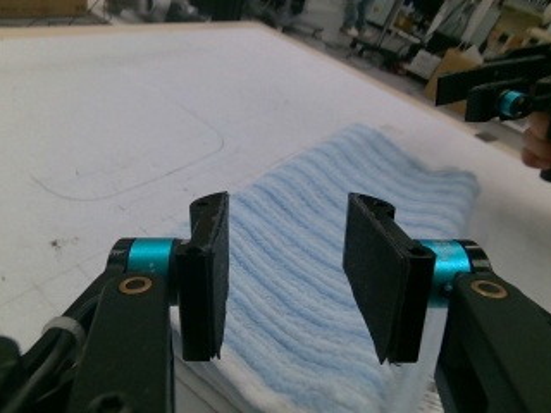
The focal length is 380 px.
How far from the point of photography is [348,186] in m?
0.300

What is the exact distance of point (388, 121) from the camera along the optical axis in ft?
1.496

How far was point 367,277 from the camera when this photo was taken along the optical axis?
9.1 cm

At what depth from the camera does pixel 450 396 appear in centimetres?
7.2

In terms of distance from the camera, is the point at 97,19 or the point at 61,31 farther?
the point at 97,19

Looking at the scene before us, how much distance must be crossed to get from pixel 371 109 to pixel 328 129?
11.8 centimetres

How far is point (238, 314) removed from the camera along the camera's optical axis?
0.179 meters

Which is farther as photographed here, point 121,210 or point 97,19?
point 97,19

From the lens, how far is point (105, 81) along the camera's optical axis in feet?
1.041

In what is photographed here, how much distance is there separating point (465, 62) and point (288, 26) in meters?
1.407

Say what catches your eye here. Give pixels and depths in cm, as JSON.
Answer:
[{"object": "towel", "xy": [317, 284], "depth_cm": 21.1}]

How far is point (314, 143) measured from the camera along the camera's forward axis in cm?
34.5

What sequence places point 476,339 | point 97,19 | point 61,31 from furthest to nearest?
point 97,19 > point 61,31 > point 476,339

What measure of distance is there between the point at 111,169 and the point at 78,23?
2.266 meters

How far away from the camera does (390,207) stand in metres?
0.098

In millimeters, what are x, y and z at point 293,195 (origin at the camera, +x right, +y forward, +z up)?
(12, 266, 8)

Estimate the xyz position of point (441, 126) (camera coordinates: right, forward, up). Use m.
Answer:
(0.216, 0.502, 0.105)

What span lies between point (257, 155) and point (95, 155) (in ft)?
0.395
